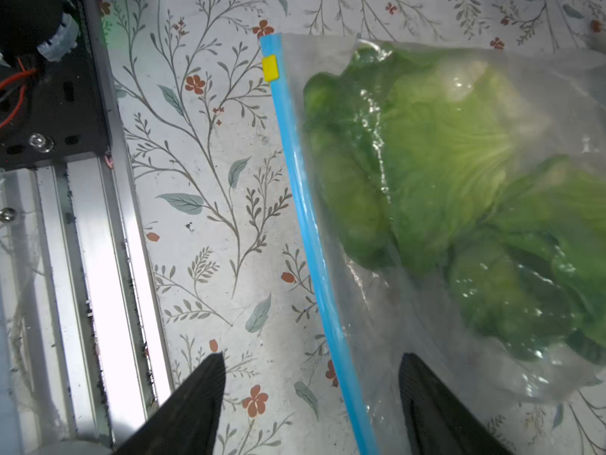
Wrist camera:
Q: Compared with the point at (x=501, y=170), is the point at (x=32, y=127) closer to the camera? True or false?
A: false
Q: Depth of the point at (x=596, y=416) from the viewer? A rough figure will do.
A: 22cm
Q: The point at (x=427, y=163) — depth? A rough figure will do.
A: 14cm
Q: Depth reading at the point at (x=116, y=140)? A rough figure will do.
A: 20cm
